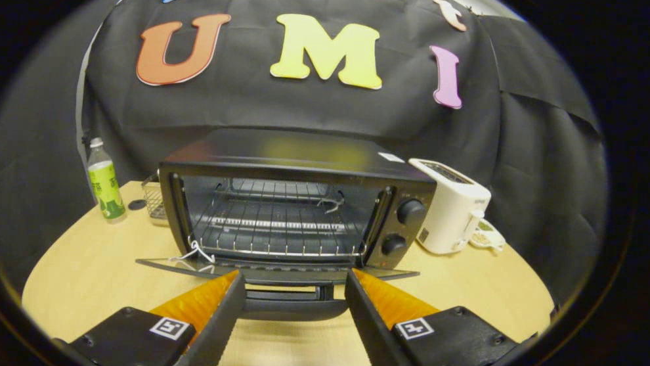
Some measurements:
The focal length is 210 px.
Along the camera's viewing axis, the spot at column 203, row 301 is 8.8cm out.
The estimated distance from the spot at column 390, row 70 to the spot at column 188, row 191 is 68.7cm.
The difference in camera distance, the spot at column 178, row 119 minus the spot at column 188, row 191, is 25.2cm.
